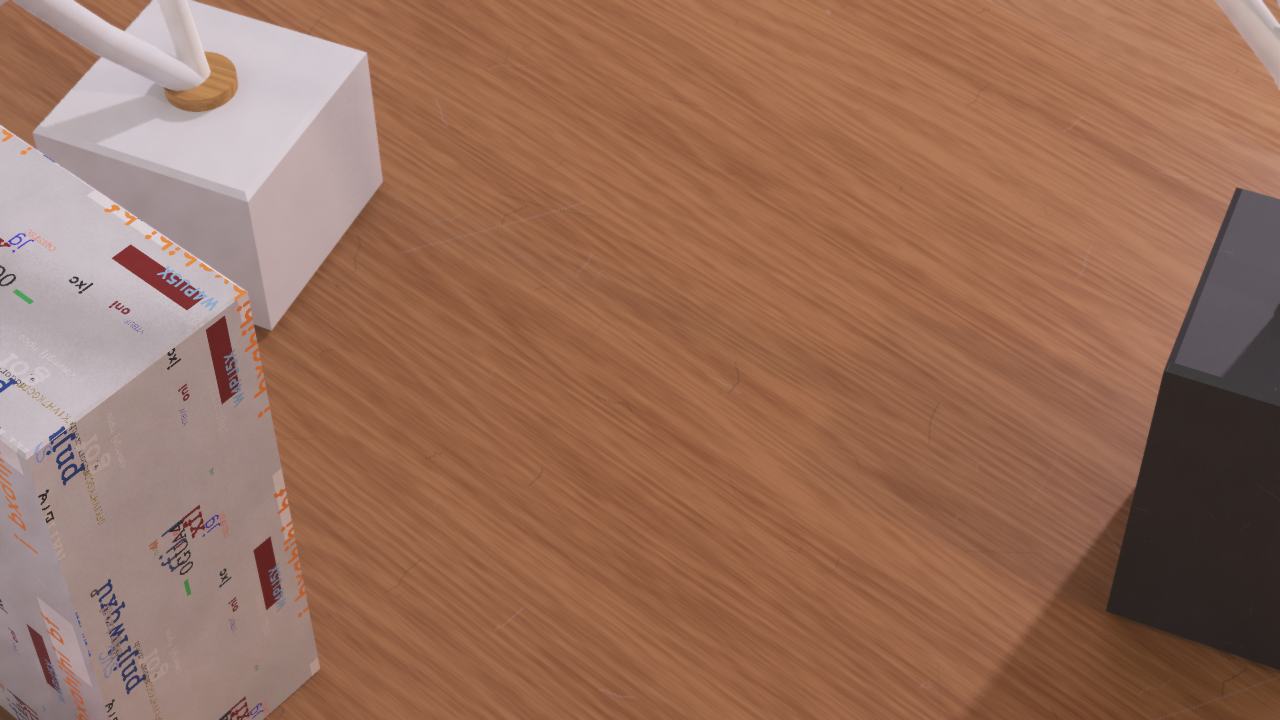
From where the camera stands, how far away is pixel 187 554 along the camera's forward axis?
0.604m

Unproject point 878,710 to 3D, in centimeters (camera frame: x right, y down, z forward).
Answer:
(6.9, 10.2, 67.8)

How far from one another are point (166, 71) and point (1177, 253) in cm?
34.6

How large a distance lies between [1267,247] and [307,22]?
39.8 cm

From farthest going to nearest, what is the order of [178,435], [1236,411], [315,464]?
[315,464] → [1236,411] → [178,435]

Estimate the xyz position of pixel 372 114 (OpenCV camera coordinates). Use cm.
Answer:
(-9.2, -8.4, 80.0)

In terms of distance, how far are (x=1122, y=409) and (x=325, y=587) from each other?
26.2 cm

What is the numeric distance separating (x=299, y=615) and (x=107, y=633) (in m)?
0.081

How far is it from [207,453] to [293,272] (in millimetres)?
199

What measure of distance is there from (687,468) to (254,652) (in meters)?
0.157

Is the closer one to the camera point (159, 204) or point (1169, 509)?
point (1169, 509)

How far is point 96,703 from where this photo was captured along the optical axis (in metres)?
0.612

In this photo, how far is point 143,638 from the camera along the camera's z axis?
607 millimetres

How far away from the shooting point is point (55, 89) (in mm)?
862

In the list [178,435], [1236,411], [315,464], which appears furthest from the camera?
[315,464]

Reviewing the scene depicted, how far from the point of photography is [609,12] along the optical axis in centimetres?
89.0

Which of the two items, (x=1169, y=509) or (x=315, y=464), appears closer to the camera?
(x=1169, y=509)

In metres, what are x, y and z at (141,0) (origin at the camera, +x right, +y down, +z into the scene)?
(-0.192, -0.139, 0.897)

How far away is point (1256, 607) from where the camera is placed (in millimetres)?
669

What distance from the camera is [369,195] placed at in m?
0.818

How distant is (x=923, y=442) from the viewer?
746 millimetres

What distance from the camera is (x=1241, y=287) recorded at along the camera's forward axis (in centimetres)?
63.5
